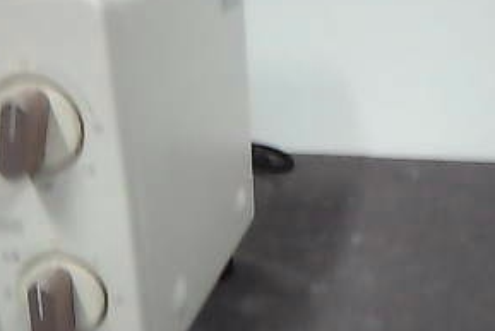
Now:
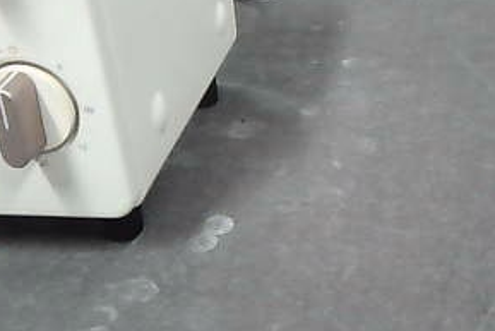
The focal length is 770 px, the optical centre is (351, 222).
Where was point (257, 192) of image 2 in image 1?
out of view
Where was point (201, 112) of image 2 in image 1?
[217, 287]
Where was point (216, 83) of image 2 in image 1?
[232, 259]
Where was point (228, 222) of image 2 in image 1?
out of view
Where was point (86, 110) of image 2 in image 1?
[115, 300]
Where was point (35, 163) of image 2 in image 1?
out of view
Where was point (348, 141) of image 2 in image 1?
[355, 320]
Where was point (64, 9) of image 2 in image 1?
[105, 210]
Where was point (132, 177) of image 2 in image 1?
out of view
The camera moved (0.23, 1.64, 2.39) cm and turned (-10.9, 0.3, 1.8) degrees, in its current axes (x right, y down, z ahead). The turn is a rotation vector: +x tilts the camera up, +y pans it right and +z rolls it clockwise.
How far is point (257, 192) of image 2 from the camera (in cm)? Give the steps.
Same point in image 1: out of view, so can't triangulate
Depth by eye ~ 39.1 cm
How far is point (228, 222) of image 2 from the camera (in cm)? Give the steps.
Same point in image 1: out of view, so can't triangulate
Depth by eye ~ 37.1 cm
